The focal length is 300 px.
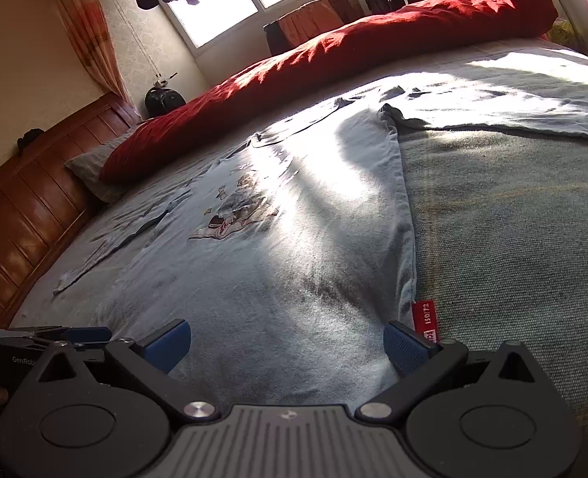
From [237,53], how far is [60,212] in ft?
6.697

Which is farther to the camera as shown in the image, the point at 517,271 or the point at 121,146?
the point at 121,146

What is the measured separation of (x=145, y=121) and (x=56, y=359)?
78.22 inches

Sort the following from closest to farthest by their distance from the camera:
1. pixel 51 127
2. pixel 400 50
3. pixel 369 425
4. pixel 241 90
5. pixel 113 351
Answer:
pixel 369 425 < pixel 113 351 < pixel 400 50 < pixel 241 90 < pixel 51 127

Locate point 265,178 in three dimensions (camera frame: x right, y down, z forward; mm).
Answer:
(-36, -76, 367)

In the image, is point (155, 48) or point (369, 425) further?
point (155, 48)

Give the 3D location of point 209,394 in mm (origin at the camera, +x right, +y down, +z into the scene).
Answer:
(-53, 96, 164)

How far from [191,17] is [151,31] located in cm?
47.8

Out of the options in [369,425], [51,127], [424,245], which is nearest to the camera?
[369,425]

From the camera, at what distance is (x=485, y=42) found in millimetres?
529

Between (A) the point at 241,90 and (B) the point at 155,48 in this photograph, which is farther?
(B) the point at 155,48

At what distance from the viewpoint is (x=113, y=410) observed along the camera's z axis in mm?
47

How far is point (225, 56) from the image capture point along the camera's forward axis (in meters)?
2.361

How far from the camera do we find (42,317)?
1.611 feet

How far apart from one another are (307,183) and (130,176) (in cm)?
114.6

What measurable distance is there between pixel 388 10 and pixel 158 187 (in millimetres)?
1779

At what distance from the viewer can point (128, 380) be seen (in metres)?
0.066

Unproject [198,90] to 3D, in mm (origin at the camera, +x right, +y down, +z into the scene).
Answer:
(-867, -1374, 2410)

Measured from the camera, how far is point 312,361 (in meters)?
0.151

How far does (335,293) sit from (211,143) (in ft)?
2.786

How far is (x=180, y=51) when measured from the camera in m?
2.288

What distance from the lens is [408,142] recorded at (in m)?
0.265

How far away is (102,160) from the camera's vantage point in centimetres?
126.2
